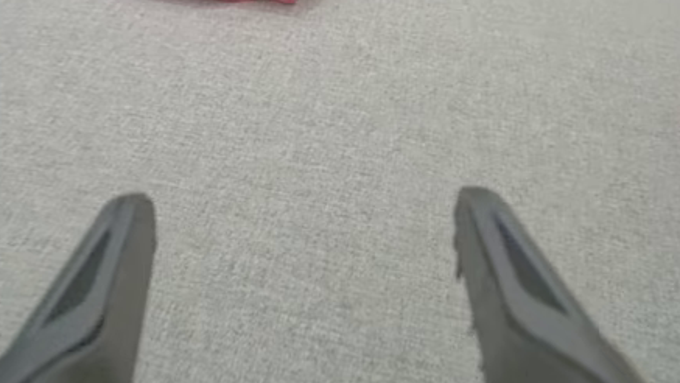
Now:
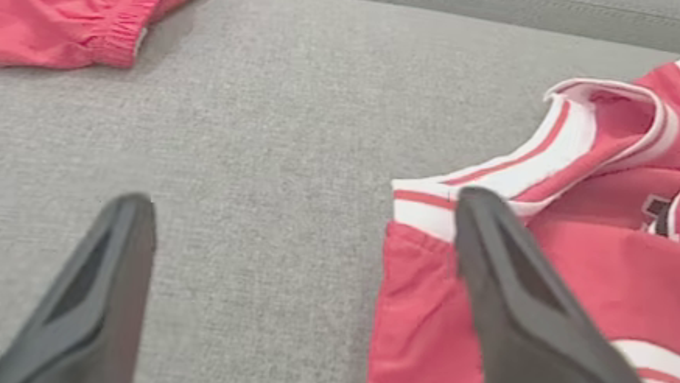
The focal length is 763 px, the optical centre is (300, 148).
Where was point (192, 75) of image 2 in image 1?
[354, 13]
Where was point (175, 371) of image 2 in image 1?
[355, 287]
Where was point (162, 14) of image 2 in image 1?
out of view
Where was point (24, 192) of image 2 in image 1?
[203, 111]
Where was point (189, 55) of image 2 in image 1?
out of view
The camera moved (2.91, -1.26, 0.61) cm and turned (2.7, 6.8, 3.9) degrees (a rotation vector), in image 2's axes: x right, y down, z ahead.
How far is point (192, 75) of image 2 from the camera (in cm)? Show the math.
Match in image 1: (354, 13)
Lens distortion: small
Corrected for the turn = (354, 13) rotated by (-2.7, -6.8, -3.9) degrees = (255, 50)
Parallax in x = 255 − 192 = 63 px
Pixels from centre = 255 − 300 = -45 px
Depth = (focal length × move right − pixels from centre × move ahead) / parallax = (763 × 2.91 − (-45) × 0.61) / 63 = (2220.33 − (-27.45)) / 63 = 2247.78 / 63 = 35.7 cm
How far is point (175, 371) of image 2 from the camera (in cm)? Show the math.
Match in image 1: (355, 287)
Lens distortion: small
Corrected for the turn = (355, 287) rotated by (-2.7, -6.8, -3.9) degrees = (275, 323)
Parallax in x = 275 − 175 = 100 px
Pixels from centre = 275 − 300 = -25 px
Depth = (focal length × move right − pixels from centre × move ahead) / parallax = (763 × 2.91 − (-25) × 0.61) / 100 = (2220.33 − (-15.25)) / 100 = 2235.58 / 100 = 22.4 cm
